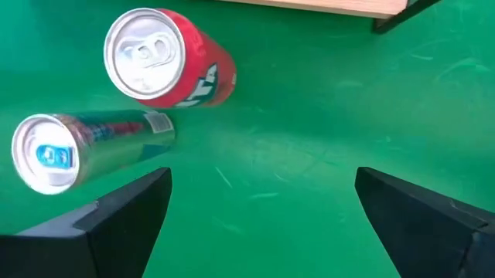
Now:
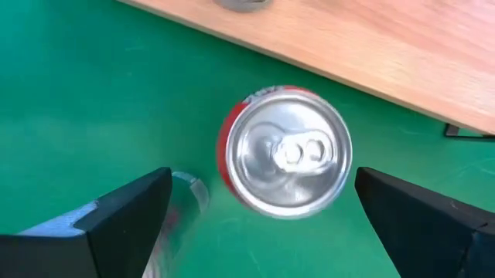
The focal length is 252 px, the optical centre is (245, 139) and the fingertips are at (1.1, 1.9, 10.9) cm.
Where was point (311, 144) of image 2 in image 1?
[157, 44]
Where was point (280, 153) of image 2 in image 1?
[135, 54]
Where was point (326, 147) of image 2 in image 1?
[165, 43]
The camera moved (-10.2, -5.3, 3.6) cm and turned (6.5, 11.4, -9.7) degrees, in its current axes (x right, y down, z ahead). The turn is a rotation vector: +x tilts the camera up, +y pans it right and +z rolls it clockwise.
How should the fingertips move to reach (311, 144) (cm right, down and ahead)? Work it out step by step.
Match in image 1: (157, 44)
Lens distortion: small
Without the rotation = (157, 44) rotated by (-6.5, -11.4, 9.7) degrees = (117, 50)
Disparity in x = 117 − 311 = -194 px
Pixels from centre = 117 − 245 = -128 px
Depth = (focal length × move right − pixels from centre × move ahead) ÷ disparity = (252 × (-10.2) − (-128) × 3.6) ÷ (-194) = (-2570.4 − (-460.8)) ÷ (-194) = -2109.6 ÷ (-194) = 10.9 cm
Right of the camera = (x − centre x) × depth ÷ focal length = (311 − 245) × 10.9 ÷ 252 = 2.9 cm
Down from the camera = (y − centre y) × depth ÷ focal length = (144 − 139) × 10.9 ÷ 252 = 0.2 cm
Offset = (right, down, depth) − fingertips = (2.9, 0.2, 10.9) − (1.1, 1.9, 10.9) = (1.8, -1.7, 0.0) cm
Would the fingertips close on that exact spot? maybe
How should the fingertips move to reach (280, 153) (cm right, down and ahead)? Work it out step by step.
Match in image 1: (135, 54)
Lens distortion: small
Without the rotation = (135, 54) rotated by (-6.5, -11.4, 9.7) degrees = (90, 55)
Disparity in x = 90 − 280 = -190 px
Pixels from centre = 90 − 245 = -155 px
Depth = (focal length × move right − pixels from centre × move ahead) ÷ disparity = (252 × (-10.2) − (-155) × 3.6) ÷ (-190) = (-2570.4 − (-558)) ÷ (-190) = -2012.4 ÷ (-190) = 10.6 cm
Right of the camera = (x − centre x) × depth ÷ focal length = (280 − 245) × 10.6 ÷ 252 = 1.5 cm
Down from the camera = (y − centre y) × depth ÷ focal length = (153 − 139) × 10.6 ÷ 252 = 0.6 cm
Offset = (right, down, depth) − fingertips = (1.5, 0.6, 10.6) − (1.1, 1.9, 10.9) = (0.4, -1.3, -0.3) cm
Would the fingertips close on that exact spot? maybe
